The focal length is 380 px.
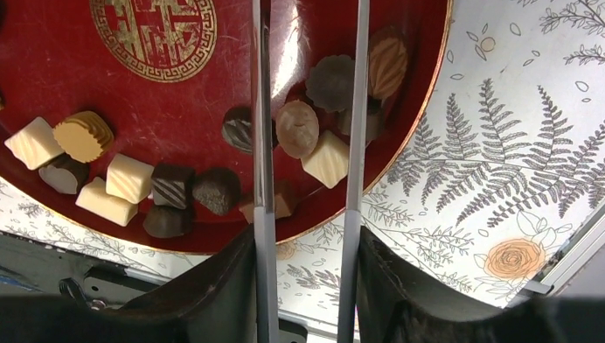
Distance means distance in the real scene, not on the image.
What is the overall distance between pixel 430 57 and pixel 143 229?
0.714ft

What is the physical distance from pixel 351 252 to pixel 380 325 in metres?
0.041

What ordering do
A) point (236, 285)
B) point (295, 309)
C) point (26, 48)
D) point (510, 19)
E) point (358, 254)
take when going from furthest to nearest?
point (295, 309) → point (26, 48) → point (510, 19) → point (358, 254) → point (236, 285)

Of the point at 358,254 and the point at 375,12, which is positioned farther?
the point at 375,12

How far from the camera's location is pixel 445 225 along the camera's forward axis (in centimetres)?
26.2

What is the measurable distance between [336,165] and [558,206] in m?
0.152

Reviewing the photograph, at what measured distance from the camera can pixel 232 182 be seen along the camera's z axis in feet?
0.823

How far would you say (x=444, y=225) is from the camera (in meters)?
0.262

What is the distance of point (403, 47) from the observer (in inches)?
7.40

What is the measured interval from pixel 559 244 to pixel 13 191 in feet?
1.332

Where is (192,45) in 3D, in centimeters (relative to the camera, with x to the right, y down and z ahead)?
(-6.1, -7.0, 21.3)

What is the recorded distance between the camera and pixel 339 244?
0.282 metres

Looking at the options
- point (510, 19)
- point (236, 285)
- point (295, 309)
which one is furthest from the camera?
point (295, 309)

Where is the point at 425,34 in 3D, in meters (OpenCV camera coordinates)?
(0.060, -0.067, 0.186)

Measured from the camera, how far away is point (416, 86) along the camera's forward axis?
0.195m

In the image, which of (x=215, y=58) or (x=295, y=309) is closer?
(x=215, y=58)

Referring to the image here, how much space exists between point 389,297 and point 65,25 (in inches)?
9.10

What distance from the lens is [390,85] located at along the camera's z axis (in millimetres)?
196

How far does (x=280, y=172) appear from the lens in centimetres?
24.8

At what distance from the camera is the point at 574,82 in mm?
203

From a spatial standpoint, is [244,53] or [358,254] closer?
[358,254]

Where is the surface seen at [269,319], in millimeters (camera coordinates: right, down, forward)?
(-10, 47, 119)

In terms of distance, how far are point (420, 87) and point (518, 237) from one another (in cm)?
14.5
